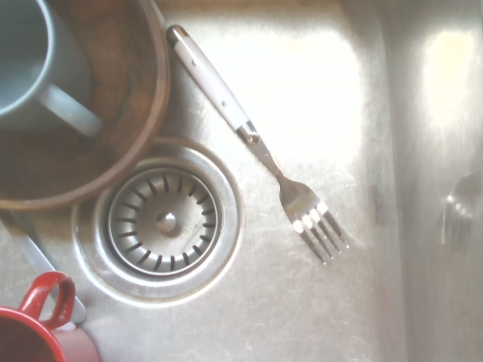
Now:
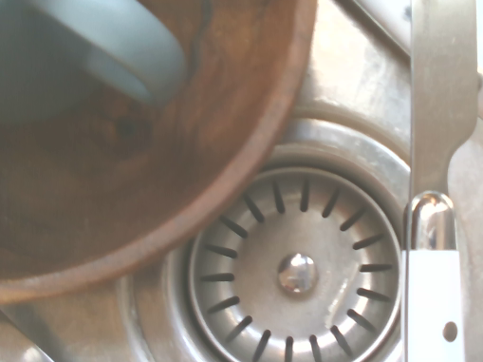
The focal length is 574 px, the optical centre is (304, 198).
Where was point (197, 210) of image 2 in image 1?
[97, 182]
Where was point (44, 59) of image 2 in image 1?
[43, 114]
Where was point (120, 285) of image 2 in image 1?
[72, 214]
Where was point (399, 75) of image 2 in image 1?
[222, 129]
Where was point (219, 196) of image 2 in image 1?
[107, 177]
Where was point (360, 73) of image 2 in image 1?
[204, 125]
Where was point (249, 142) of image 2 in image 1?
[124, 156]
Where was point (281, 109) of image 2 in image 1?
[140, 144]
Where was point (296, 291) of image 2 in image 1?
[165, 231]
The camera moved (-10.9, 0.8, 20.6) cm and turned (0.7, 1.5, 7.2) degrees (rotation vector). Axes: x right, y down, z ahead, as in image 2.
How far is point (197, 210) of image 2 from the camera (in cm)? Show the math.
Match in image 1: (97, 182)
Lens distortion: small
Without the rotation = (97, 182) rotated by (-0.7, -1.5, -7.2) degrees = (80, 216)
Disparity in x = 80 − 197 = -117 px
Pixels from centre = 80 − 304 = -224 px
Depth = (focal length × move right − pixels from centre × move ahead) ÷ disparity = (574 × (-10.9) − (-224) × 20.6) ÷ (-117) = (-6256.6 − (-4614.4)) ÷ (-117) = -1642.2 ÷ (-117) = 14.0 cm
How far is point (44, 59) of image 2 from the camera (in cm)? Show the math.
Match in image 1: (43, 114)
Lens distortion: small
Without the rotation = (43, 114) rotated by (-0.7, -1.5, -7.2) degrees = (17, 155)
Disparity in y = 155 − 59 = 96 px
Pixels from centre = 155 − 198 = -43 px
Depth = (focal length × move down − pixels from centre × move ahead) ÷ disparity = (574 × 0.8 − (-43) × 20.6) ÷ 96 = (459.2 − (-885.8)) ÷ 96 = 1345 ÷ 96 = 14.0 cm
